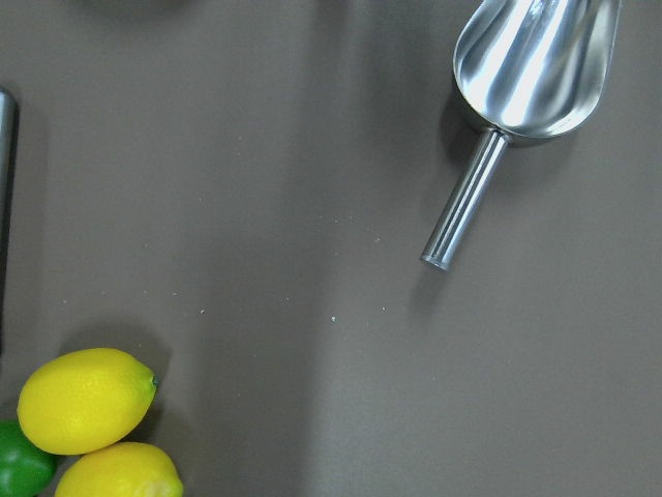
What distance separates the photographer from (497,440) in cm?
33.8

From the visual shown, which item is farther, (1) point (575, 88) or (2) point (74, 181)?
(2) point (74, 181)

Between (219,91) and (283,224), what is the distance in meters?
0.110

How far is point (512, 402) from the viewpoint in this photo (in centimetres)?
33.8

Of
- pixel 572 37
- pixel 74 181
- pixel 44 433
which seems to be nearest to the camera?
pixel 44 433

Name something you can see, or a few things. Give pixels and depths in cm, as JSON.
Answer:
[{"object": "scoop", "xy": [528, 72], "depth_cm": 32.1}]

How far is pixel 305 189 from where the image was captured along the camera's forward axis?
351 mm

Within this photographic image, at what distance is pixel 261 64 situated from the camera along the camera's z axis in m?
0.355

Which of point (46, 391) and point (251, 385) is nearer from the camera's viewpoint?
point (46, 391)

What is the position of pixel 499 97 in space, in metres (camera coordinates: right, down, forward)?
(0.110, -0.098, 0.315)

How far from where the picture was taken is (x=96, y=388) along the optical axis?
30.5cm

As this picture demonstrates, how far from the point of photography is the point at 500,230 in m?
0.340

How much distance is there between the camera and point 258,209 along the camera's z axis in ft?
1.159

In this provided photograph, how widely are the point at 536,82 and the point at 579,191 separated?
0.269ft

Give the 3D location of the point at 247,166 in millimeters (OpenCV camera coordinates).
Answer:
(-63, -60, 355)

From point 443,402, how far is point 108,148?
311 millimetres

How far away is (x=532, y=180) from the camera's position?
0.339 m

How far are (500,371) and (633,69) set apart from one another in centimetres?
23.3
